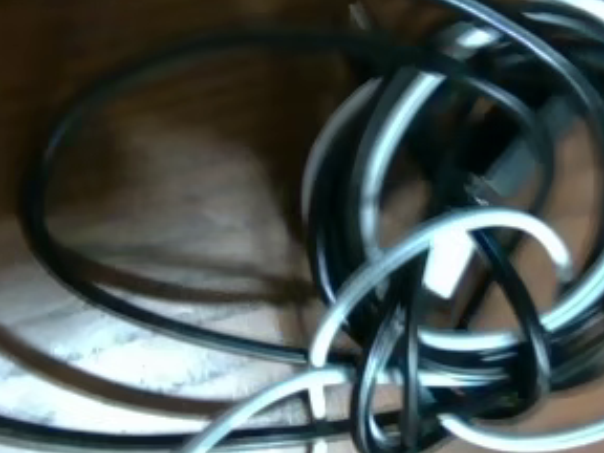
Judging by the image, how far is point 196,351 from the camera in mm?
142

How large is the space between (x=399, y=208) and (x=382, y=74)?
0.097 ft

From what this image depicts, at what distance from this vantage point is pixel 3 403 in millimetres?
132

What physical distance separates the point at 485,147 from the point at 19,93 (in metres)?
0.082

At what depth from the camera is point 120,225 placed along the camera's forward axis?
0.428 feet

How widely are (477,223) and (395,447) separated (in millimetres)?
52

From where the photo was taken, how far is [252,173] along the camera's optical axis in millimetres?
136

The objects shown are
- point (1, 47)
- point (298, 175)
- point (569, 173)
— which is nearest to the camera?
point (1, 47)

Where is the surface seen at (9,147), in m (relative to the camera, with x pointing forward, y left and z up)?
(0.121, 0.048, 0.013)

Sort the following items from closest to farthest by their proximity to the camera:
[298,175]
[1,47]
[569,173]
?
[1,47] < [298,175] < [569,173]

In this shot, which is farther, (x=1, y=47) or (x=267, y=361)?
(x=267, y=361)

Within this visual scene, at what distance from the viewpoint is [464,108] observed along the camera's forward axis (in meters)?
0.129

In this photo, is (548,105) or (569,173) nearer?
(548,105)

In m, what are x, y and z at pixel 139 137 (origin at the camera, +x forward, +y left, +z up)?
(0.128, 0.029, 0.016)

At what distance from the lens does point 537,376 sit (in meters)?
0.126

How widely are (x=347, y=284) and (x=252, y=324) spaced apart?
0.028 m

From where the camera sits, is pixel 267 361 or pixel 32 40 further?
pixel 267 361

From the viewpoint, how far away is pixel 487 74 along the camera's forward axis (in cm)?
11.8

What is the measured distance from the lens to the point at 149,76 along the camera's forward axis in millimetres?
126

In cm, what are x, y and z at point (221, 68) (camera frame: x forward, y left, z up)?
(12.9, 1.4, 2.9)

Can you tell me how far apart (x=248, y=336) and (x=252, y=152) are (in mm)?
39

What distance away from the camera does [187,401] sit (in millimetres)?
144

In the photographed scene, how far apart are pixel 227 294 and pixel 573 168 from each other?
8.9 centimetres
